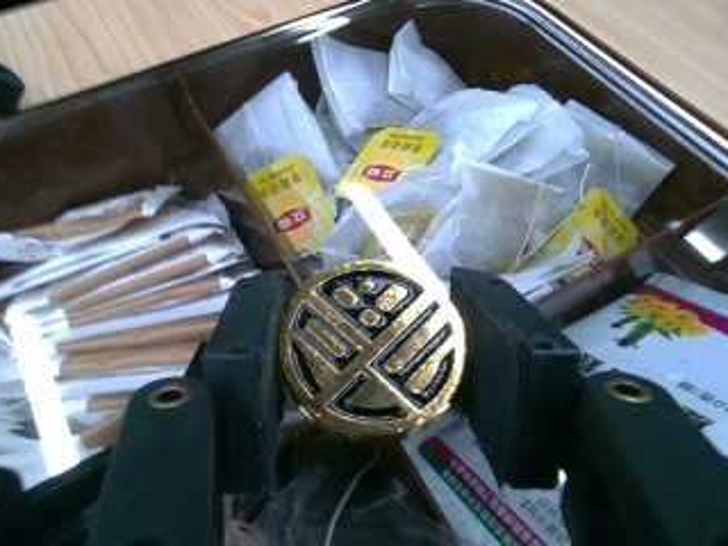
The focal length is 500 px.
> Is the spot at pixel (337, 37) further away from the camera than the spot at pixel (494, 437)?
yes
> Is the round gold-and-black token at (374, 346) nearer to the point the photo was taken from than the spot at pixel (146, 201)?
yes
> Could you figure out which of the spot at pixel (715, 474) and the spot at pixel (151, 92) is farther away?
The spot at pixel (151, 92) is the more distant one.
